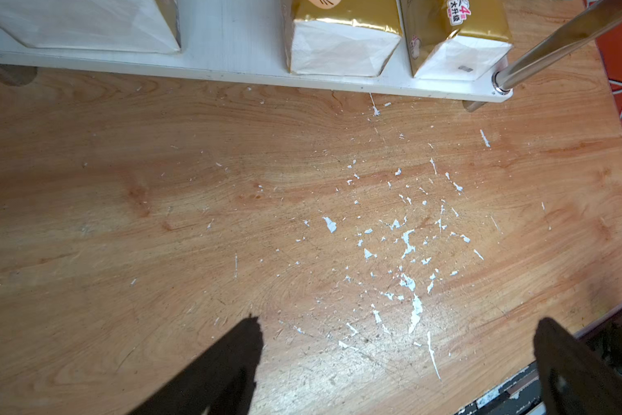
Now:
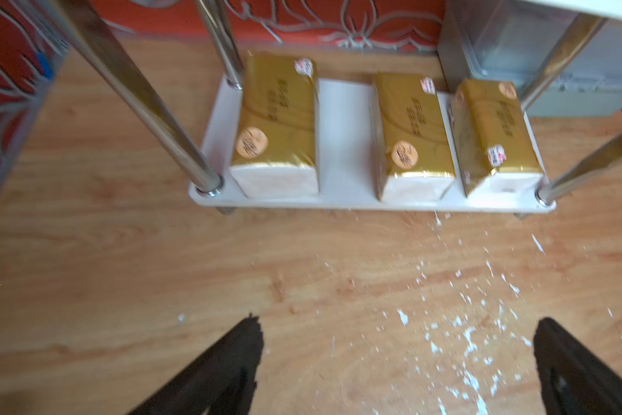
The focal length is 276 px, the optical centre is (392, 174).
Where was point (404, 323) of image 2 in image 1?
[332, 230]
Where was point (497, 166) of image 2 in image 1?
[459, 25]
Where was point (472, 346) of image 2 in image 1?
[410, 248]
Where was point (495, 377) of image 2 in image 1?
[432, 275]
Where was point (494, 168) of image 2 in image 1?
[454, 28]
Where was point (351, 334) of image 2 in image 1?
[261, 249]
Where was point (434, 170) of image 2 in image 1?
[370, 20]
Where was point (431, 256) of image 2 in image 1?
[366, 153]
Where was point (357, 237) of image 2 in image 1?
[264, 128]
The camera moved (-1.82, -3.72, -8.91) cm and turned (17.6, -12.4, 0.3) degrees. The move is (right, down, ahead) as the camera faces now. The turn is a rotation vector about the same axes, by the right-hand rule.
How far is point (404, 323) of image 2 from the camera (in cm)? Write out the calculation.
Match in image 1: (332, 230)
Lens distortion: small, but non-square pixels can throw off triangulation
Depth ≈ 36.3 cm
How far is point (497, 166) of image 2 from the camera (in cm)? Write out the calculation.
Match in image 1: (459, 25)
Lens distortion: small, but non-square pixels can throw off triangulation
Depth ≈ 33.5 cm
